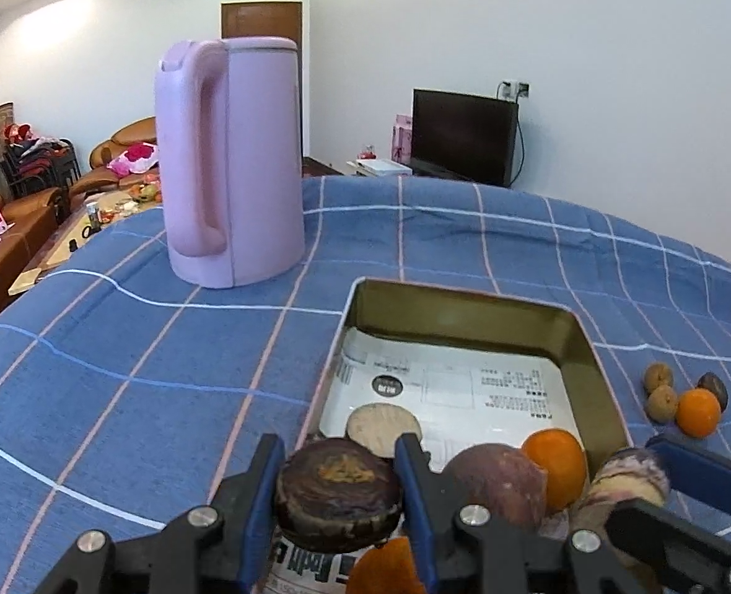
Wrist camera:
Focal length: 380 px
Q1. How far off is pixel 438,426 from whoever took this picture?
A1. about 19.6 centimetres

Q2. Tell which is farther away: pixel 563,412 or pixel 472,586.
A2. pixel 563,412

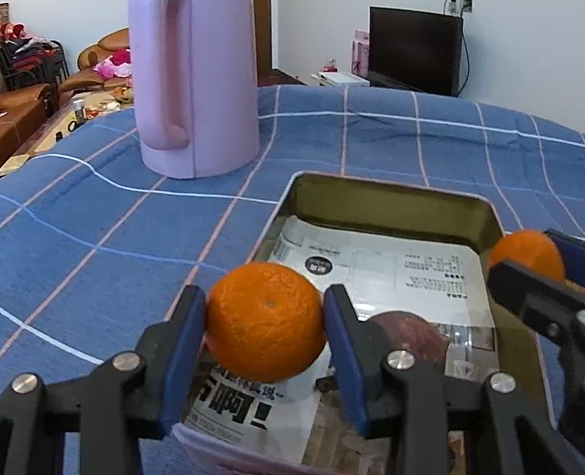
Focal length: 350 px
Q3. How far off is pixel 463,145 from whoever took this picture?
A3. about 37.8 centimetres

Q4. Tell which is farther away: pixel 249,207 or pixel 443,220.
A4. pixel 249,207

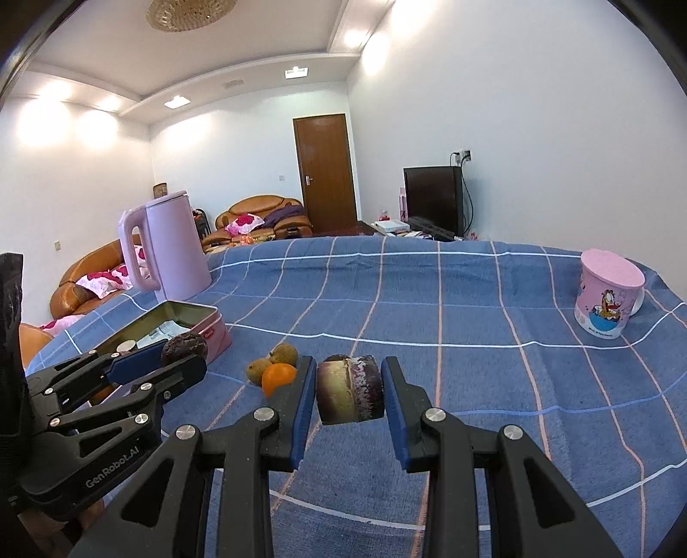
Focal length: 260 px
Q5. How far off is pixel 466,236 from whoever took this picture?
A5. about 149.6 centimetres

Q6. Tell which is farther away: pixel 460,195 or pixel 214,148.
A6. pixel 214,148

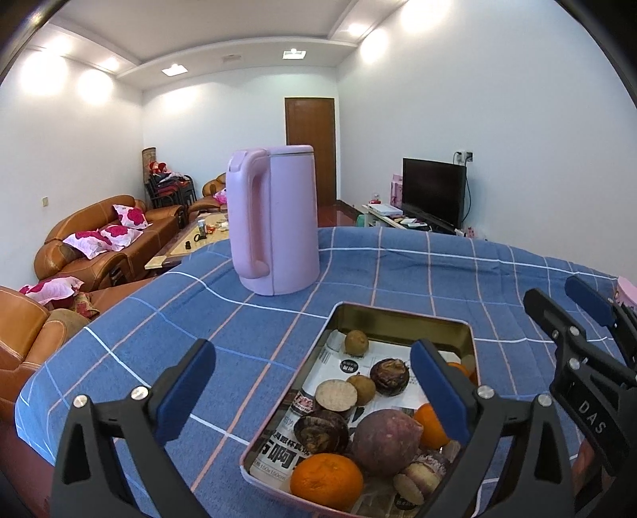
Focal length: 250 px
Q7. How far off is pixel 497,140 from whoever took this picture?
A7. about 101.3 centimetres

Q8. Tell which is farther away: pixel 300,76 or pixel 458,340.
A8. pixel 300,76

